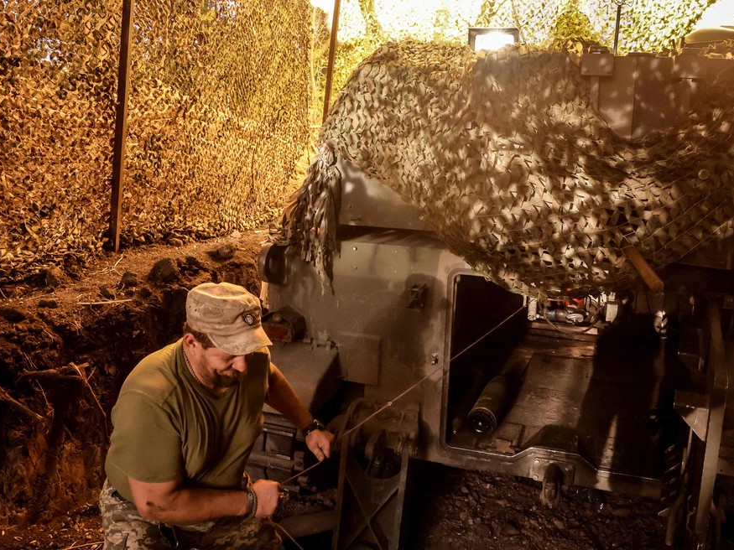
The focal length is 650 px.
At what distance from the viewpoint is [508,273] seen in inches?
129

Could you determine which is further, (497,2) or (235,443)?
(497,2)

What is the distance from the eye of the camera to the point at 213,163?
27.0 ft

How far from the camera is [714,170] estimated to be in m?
2.85

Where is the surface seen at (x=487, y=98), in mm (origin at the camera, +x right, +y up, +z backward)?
(583, 852, -3142)

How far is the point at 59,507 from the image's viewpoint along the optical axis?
4115 mm

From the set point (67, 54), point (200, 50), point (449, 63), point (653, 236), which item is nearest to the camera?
point (653, 236)

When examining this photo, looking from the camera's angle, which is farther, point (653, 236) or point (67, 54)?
point (67, 54)

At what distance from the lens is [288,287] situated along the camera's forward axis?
417cm

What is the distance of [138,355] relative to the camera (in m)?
5.13

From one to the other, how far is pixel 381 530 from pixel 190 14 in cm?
613

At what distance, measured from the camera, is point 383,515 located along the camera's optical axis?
375 cm

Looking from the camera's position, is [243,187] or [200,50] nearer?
[200,50]

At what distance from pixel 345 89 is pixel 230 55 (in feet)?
17.9

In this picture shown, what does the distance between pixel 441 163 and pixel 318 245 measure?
41.2 inches

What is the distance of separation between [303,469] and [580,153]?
2179 mm

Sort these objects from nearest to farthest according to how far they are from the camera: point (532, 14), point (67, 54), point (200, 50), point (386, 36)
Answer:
1. point (67, 54)
2. point (200, 50)
3. point (532, 14)
4. point (386, 36)

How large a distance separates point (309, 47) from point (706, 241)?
957cm

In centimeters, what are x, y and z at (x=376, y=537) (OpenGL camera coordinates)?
(5, -148, -367)

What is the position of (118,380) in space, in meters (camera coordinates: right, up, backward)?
(-1.85, -0.78, -4.89)

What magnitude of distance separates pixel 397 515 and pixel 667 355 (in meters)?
3.15

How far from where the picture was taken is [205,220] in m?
8.17

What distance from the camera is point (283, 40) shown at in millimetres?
10257
